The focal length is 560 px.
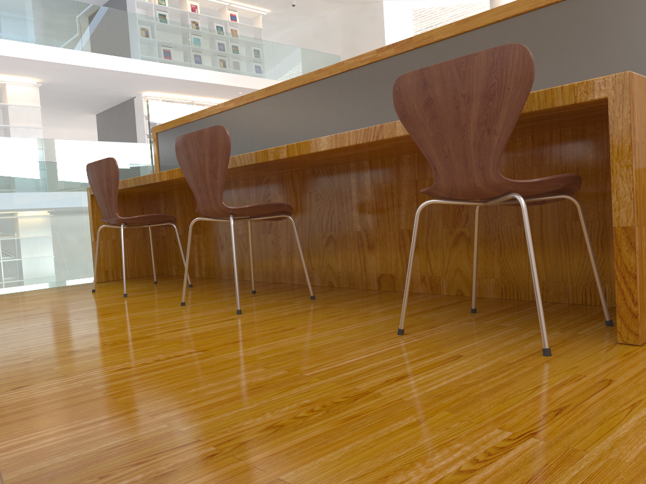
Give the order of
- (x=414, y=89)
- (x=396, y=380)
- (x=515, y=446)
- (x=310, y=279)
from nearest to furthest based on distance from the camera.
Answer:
(x=515, y=446), (x=396, y=380), (x=414, y=89), (x=310, y=279)

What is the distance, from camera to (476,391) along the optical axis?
3.32 ft

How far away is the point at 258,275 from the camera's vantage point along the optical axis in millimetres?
3036

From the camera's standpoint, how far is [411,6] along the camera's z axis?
36.1 ft

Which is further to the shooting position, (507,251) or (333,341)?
(507,251)

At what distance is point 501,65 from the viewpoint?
124 centimetres

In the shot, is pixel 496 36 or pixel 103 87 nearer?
pixel 496 36

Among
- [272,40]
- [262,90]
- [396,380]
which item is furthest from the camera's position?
[272,40]

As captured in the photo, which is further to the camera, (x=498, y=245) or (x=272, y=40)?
(x=272, y=40)

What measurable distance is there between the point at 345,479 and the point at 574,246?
53.2 inches

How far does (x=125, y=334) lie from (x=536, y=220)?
1.39 m

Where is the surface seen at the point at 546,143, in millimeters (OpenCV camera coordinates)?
(727, -321, 1818)

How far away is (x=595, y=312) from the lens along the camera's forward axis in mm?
1639

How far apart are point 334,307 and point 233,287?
37.5 inches

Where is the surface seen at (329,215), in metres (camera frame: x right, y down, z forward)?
(0.03, -0.12, 2.59)

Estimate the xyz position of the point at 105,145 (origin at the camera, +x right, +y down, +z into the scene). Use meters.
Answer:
(-3.32, -1.47, 8.54)

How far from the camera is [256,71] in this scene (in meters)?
10.5

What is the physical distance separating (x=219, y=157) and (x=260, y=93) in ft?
3.38

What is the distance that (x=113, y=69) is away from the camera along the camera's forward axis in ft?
28.0

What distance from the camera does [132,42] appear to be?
8850 mm

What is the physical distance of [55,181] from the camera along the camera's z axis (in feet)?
11.2

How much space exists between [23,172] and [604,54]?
3.06 m

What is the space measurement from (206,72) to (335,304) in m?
8.42
